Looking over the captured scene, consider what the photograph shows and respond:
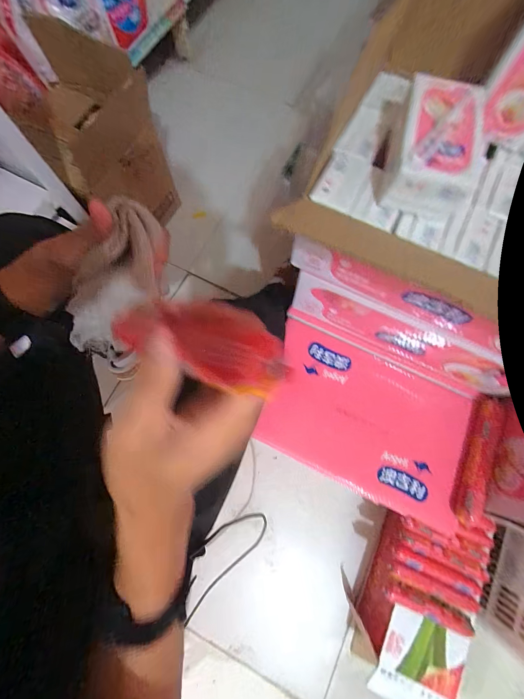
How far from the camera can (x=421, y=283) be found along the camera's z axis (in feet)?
0.954

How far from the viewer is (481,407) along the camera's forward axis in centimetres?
43.5

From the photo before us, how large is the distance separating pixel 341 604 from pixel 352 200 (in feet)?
2.769

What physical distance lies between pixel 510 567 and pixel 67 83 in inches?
61.19

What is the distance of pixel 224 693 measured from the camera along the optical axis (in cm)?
62.2

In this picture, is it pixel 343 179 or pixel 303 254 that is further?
pixel 303 254

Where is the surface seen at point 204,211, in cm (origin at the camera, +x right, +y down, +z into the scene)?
(-19.0, -45.3, 93.1)

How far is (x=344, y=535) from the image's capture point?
0.704m

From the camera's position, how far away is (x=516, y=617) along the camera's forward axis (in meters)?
0.523

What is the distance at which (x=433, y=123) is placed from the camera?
9.10 inches

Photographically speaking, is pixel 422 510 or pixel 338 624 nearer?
pixel 422 510

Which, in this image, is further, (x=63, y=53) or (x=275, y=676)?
(x=63, y=53)

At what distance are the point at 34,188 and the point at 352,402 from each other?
2.767 ft

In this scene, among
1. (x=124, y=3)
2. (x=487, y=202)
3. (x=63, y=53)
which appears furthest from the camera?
(x=124, y=3)

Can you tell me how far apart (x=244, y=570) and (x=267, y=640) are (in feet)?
0.486

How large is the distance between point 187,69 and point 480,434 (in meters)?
1.524

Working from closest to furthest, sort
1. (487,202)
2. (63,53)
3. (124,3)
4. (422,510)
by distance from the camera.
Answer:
(487,202) < (422,510) < (63,53) < (124,3)

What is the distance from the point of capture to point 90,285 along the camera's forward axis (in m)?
0.270

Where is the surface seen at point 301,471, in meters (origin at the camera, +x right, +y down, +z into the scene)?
(0.102, 0.318, 0.736)

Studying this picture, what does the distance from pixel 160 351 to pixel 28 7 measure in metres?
1.127

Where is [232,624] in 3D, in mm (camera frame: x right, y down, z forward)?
(-68, 638, 656)

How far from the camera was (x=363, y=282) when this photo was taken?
13.11 inches

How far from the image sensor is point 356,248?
29.4cm
